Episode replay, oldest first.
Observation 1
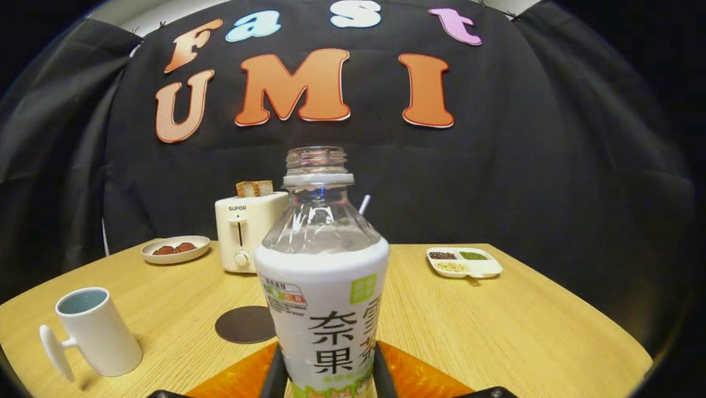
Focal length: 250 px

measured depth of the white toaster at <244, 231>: 39.4cm
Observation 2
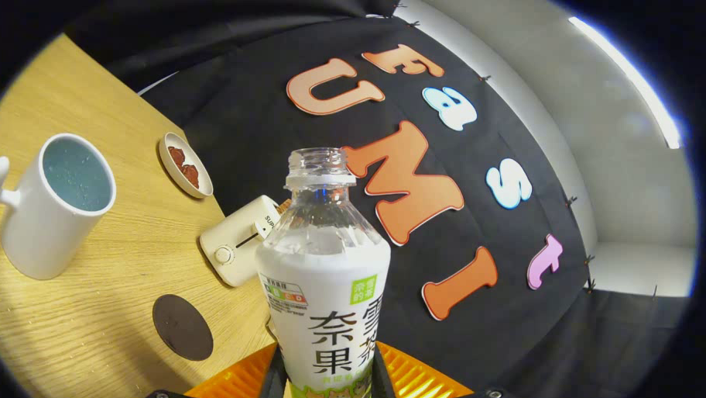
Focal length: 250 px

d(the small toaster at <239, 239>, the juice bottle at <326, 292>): 33.5cm
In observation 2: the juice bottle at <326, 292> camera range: 7.9cm
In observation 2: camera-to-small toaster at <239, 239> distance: 36.5cm
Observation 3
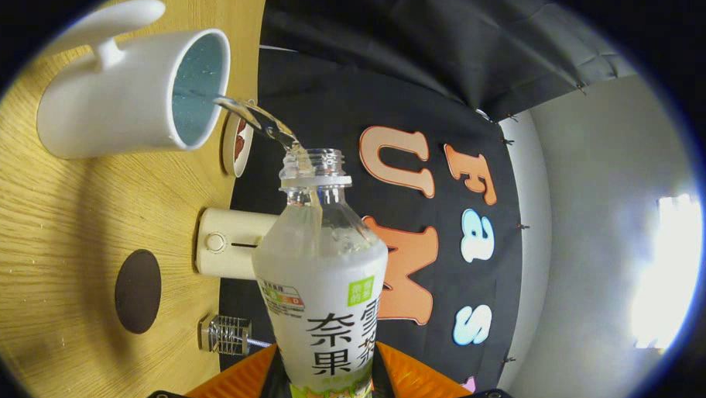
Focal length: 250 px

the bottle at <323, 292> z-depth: 7.8cm
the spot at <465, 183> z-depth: 93.1cm
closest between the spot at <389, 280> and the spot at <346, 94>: the spot at <389, 280>
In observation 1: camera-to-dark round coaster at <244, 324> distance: 24.9cm
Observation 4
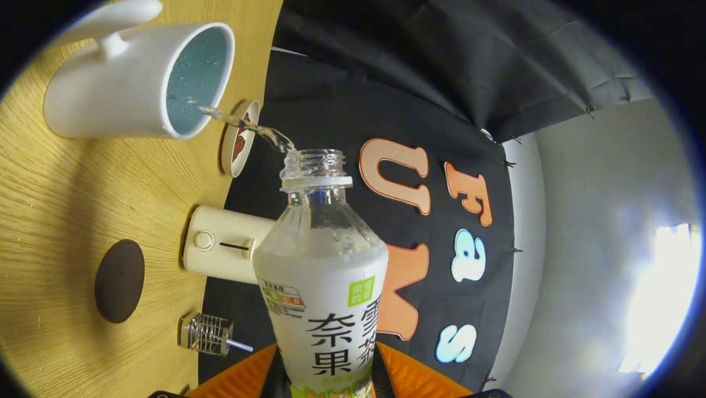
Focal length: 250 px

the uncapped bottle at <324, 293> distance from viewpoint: 7.8cm
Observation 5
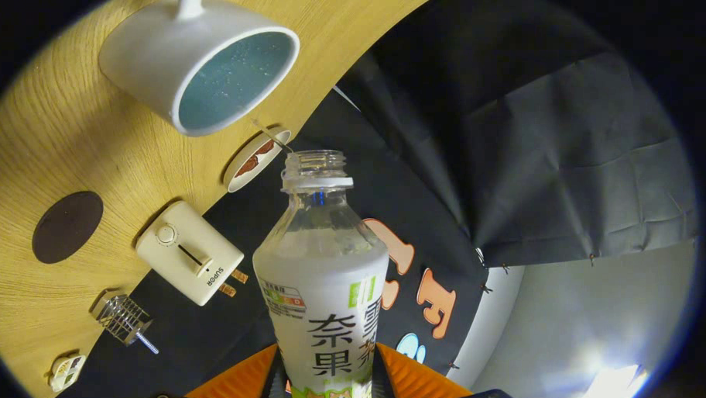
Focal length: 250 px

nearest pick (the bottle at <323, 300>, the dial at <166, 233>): the bottle
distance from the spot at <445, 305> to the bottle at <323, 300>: 109.2cm
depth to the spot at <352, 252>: 8.4cm
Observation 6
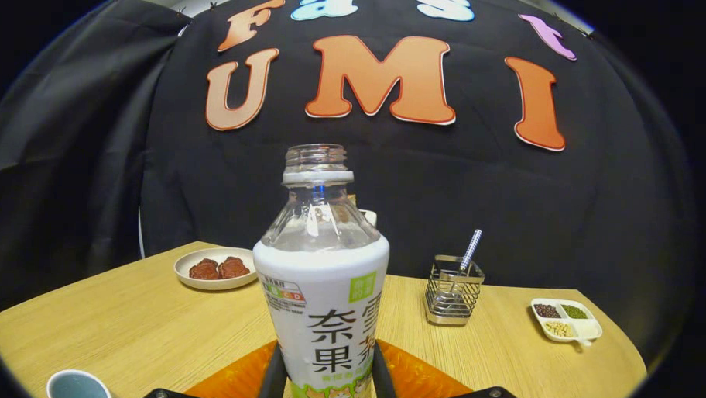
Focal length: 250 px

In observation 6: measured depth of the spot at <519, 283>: 45.3cm
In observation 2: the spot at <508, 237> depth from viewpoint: 72.0cm
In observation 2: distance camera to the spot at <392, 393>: 7.3cm
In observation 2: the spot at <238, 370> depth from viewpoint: 8.3cm
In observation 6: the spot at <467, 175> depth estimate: 46.9cm
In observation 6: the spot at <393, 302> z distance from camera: 37.8cm
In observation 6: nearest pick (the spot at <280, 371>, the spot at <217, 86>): the spot at <280, 371>
